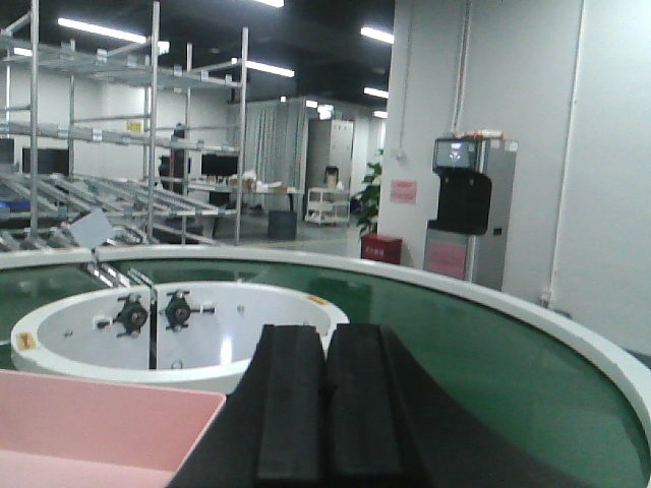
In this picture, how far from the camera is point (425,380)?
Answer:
0.3 feet.
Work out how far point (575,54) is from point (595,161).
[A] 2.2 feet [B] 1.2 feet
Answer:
A
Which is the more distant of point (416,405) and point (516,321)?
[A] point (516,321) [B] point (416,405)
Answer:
A
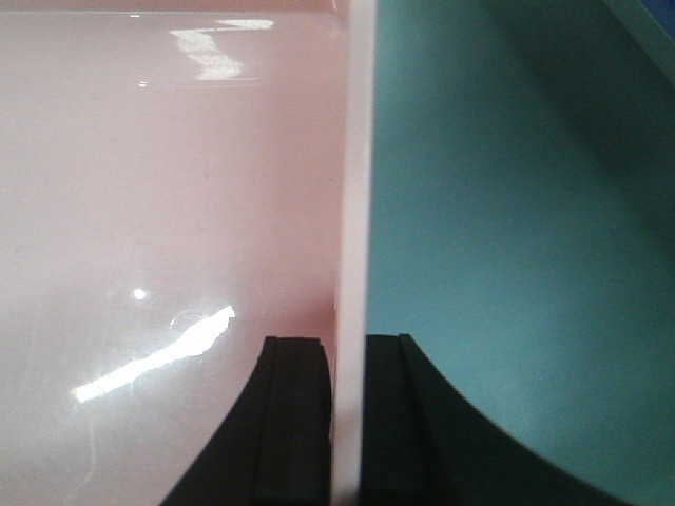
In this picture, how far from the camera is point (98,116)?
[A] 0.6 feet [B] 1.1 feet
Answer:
A
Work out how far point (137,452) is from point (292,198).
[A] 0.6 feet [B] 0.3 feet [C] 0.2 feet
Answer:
B
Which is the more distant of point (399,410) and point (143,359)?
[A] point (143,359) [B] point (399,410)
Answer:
A
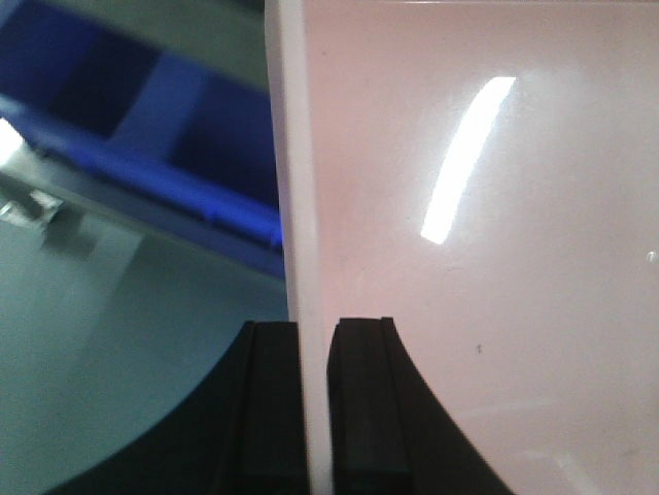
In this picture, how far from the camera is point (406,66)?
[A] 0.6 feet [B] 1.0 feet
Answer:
A
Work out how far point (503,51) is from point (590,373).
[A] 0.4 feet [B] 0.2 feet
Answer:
A
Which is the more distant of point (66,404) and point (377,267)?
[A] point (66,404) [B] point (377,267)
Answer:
A
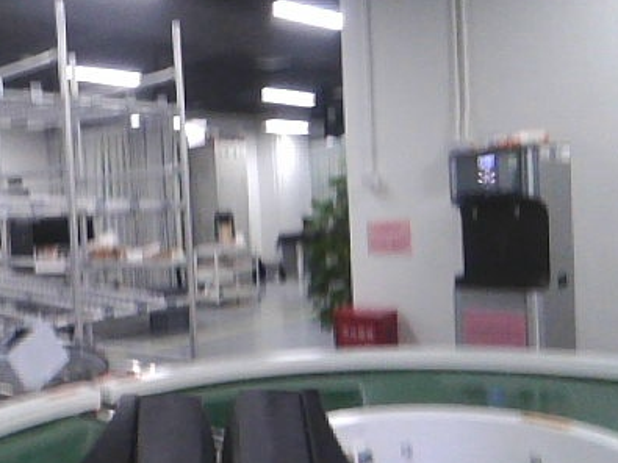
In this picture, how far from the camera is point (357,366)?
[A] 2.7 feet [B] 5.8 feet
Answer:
B
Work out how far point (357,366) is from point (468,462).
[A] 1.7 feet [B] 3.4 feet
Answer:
A
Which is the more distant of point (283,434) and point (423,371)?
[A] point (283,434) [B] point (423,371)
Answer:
B
